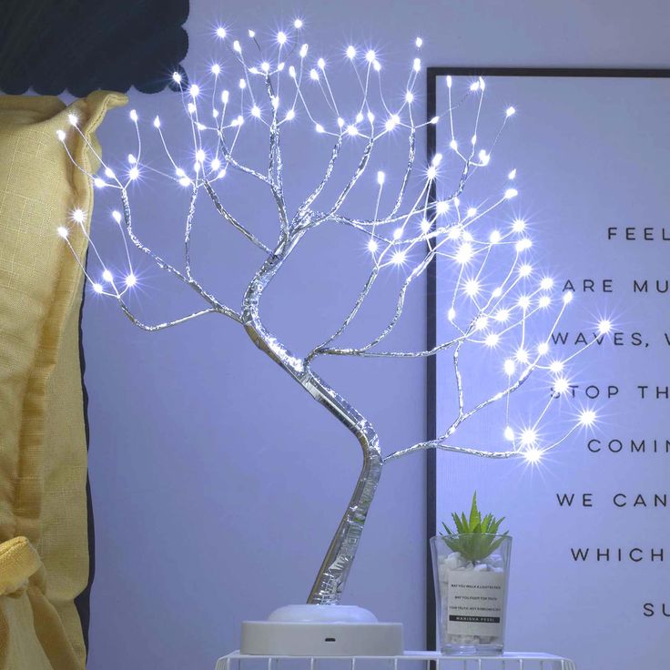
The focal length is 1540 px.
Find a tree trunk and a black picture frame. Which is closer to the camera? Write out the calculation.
Tree trunk: at (343, 414), depth ≈ 110.8 cm
Black picture frame: at (434, 270), depth ≈ 137.6 cm
Comparison: 110.8 < 137.6
Closer: tree trunk
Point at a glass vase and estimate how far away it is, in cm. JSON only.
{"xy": [471, 592], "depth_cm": 106.0}
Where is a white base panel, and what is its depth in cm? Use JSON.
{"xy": [320, 634], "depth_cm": 103.1}
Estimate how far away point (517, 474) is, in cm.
135.0
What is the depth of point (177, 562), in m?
1.34
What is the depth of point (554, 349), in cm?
136.6
